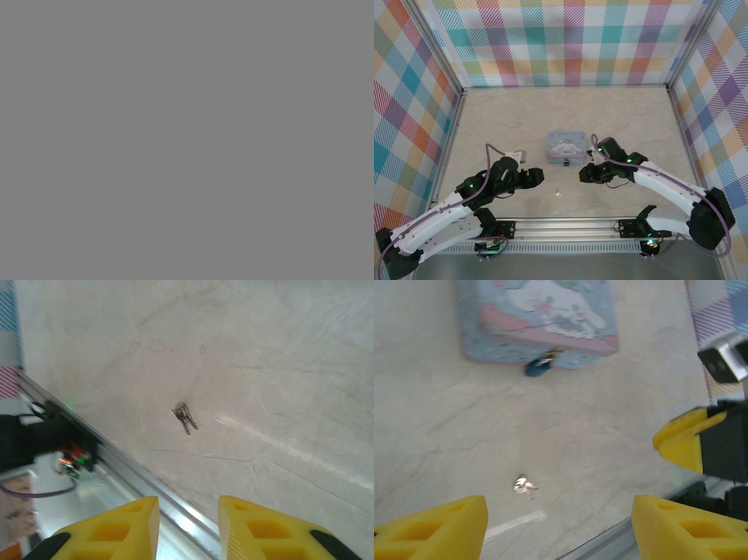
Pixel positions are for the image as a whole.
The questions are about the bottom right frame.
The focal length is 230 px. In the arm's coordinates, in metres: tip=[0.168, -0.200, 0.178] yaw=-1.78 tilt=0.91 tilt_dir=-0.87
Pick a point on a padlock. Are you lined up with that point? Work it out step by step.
Padlock: pixel (540, 367)
Where the gripper would land if lowered vertically: (453, 488)
Gap right in the picture ≈ 0.075 m
Gap up in the picture ≈ 0.133 m
Picture right, in the arm's axes = (cos(yaw), sin(yaw)) = (cos(-1.78), sin(-1.78)) = (-0.208, -0.978)
Picture up, in the arm's axes = (-sin(yaw), cos(yaw)) = (0.978, -0.208)
Move = gap right · picture right + gap up · picture up = 0.075 · (-0.208, -0.978) + 0.133 · (0.978, -0.208) = (0.114, -0.101) m
Goal = tip + move = (0.168, -0.200) + (0.114, -0.101) = (0.282, -0.301) m
Length of the move = √(0.114² + (-0.101)²) = 0.152 m
Lined up (within 0.02 m)? 0.152 ≥ 0.02, so no
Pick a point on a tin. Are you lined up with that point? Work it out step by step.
Tin: pixel (538, 315)
Where the gripper would land if lowered vertically: (453, 488)
Gap right in the picture ≈ 0.040 m
Gap up in the picture ≈ 0.158 m
Picture right, in the arm's axes = (cos(yaw), sin(yaw)) = (cos(-1.78), sin(-1.78)) = (-0.208, -0.978)
Picture up, in the arm's axes = (-sin(yaw), cos(yaw)) = (0.978, -0.208)
Move = gap right · picture right + gap up · picture up = 0.040 · (-0.208, -0.978) + 0.158 · (0.978, -0.208) = (0.146, -0.072) m
Goal = tip + move = (0.168, -0.200) + (0.146, -0.072) = (0.314, -0.272) m
Length of the move = √(0.146² + (-0.072)²) = 0.163 m
Lined up (within 0.02 m)? 0.163 ≥ 0.02, so no
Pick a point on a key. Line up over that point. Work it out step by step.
Key: pixel (525, 484)
Where the gripper would land if lowered vertically: (453, 488)
Gap right in the picture ≈ 0.076 m
Gap up in the picture ≈ 0.001 m
Picture right, in the arm's axes = (cos(yaw), sin(yaw)) = (cos(-1.78), sin(-1.78)) = (-0.208, -0.978)
Picture up, in the arm's axes = (-sin(yaw), cos(yaw)) = (0.978, -0.208)
Move = gap right · picture right + gap up · picture up = 0.076 · (-0.208, -0.978) + 0.001 · (0.978, -0.208) = (-0.015, -0.075) m
Goal = tip + move = (0.168, -0.200) + (-0.015, -0.075) = (0.153, -0.275) m
Length of the move = √((-0.015)² + (-0.075)²) = 0.076 m
Lined up to begin with (within 0.02 m)? 0.076 ≥ 0.02, so no
